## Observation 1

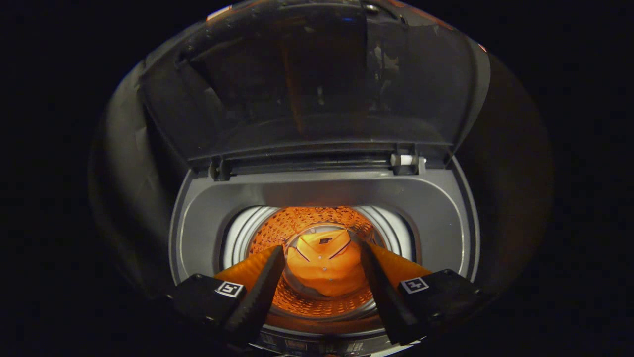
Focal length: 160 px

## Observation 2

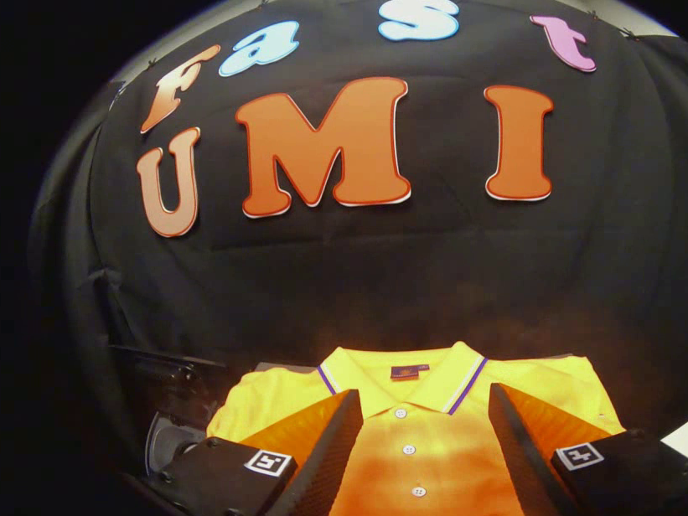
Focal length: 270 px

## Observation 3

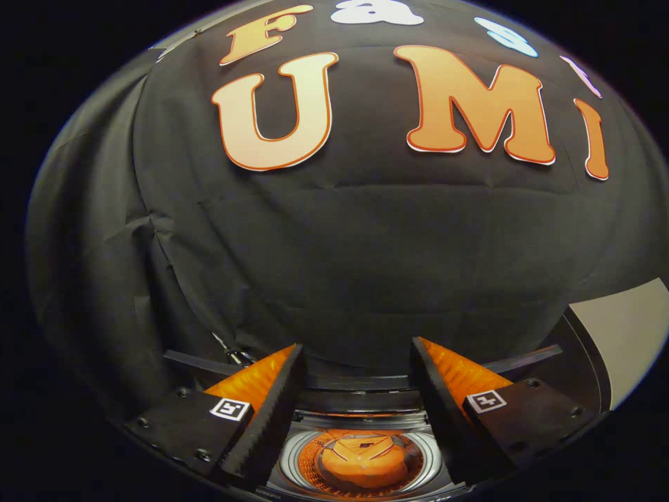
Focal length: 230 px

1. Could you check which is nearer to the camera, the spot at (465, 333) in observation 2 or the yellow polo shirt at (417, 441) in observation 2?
The yellow polo shirt at (417, 441) in observation 2
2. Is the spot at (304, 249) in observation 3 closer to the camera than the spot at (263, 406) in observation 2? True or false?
False
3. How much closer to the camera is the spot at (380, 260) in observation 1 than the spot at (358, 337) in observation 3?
51.2 cm
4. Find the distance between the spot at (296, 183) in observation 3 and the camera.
48.0 cm
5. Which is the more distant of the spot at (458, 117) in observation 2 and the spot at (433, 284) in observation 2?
The spot at (433, 284) in observation 2
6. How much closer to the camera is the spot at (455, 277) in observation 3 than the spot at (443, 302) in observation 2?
19.0 cm
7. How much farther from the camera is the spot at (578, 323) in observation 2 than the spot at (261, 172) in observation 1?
50.3 cm
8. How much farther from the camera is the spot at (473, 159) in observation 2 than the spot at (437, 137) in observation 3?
17.7 cm
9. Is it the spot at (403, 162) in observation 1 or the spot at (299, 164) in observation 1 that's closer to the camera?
The spot at (403, 162) in observation 1
